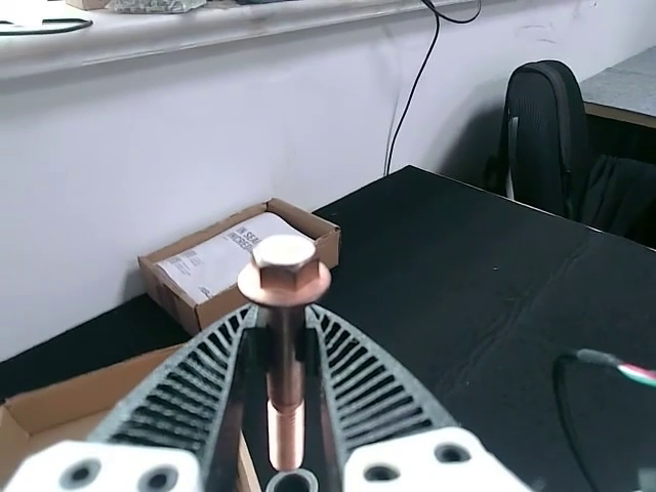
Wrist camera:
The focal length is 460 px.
Q: Distance of the office chair near x=548, y=133 from the lens (inches)?
A: 36.7 in.
Q: What's the depth to the point at x=128, y=178 (inches)?
A: Maybe 19.2 in.
Q: what is distance between the point at x=279, y=339 and the point at x=500, y=335
[inches]
A: I get 16.4 in.
Q: Given the copper bolt near x=285, y=349 and the point at x=396, y=100, return the one closer to the camera.
A: The copper bolt near x=285, y=349 is nearer.
Q: Relative to the camera, is the point at x=279, y=339 nearer than the point at x=403, y=226? (Y/N)
A: Y
Q: The point at x=270, y=222 or the point at x=500, y=335: which one is farther away from the camera?
A: The point at x=270, y=222 is further away.
